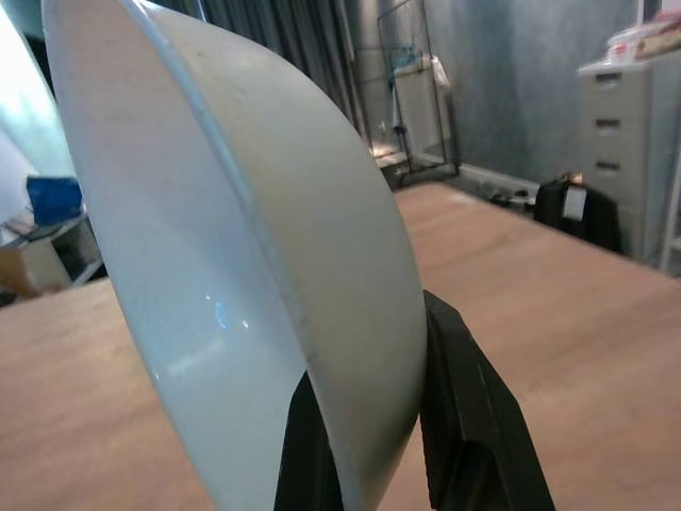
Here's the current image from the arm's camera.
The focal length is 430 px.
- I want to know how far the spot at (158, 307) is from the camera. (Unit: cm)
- 18.5cm
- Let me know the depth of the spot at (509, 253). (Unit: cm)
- 41.5cm
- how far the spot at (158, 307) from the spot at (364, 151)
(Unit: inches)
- 5.6in
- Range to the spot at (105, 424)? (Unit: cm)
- 32.0cm
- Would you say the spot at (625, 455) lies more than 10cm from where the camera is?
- Yes
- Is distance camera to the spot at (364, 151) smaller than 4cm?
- No
